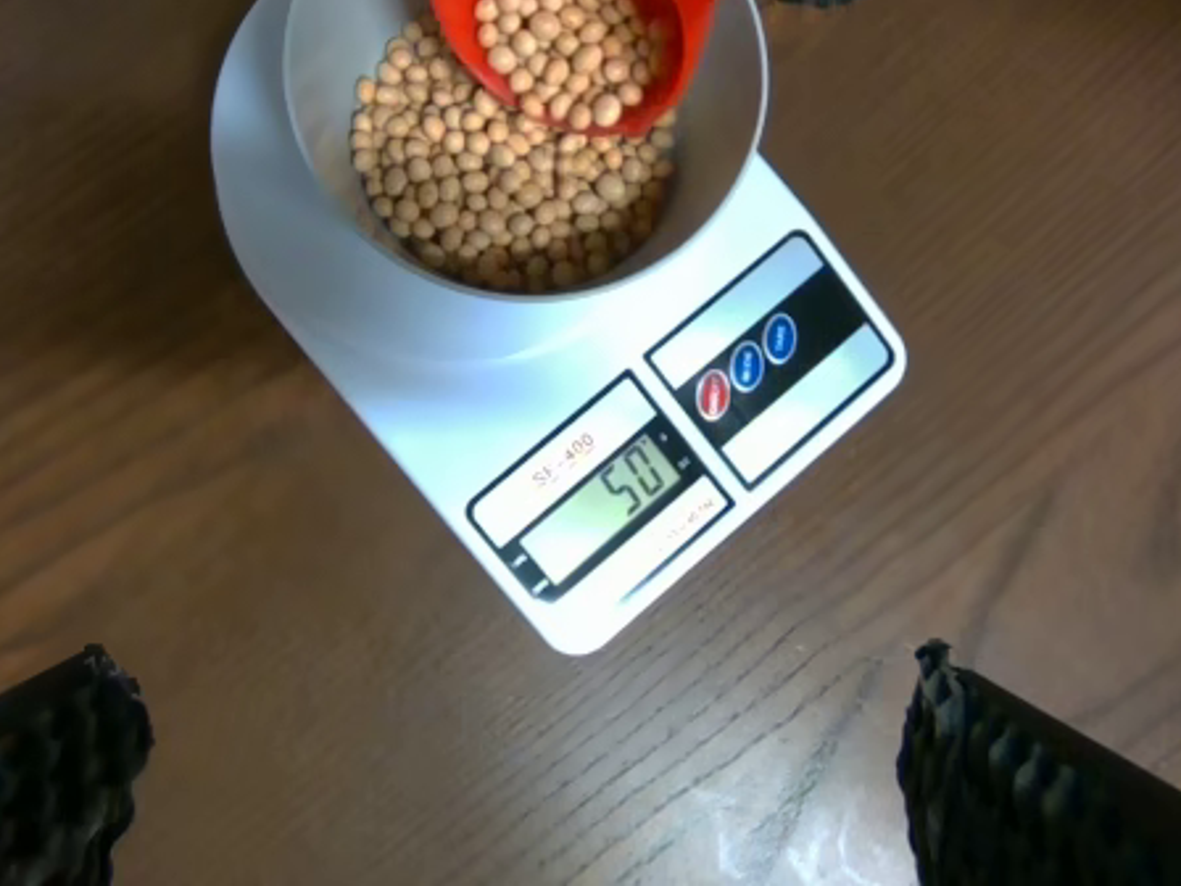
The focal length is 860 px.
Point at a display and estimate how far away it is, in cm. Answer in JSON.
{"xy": [639, 475], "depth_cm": 26.7}
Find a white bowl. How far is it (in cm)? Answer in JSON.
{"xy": [357, 1], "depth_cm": 22.8}
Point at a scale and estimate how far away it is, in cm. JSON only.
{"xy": [597, 423], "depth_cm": 26.5}
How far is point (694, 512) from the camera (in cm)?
26.9
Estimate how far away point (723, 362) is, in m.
0.271
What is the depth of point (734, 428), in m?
0.272
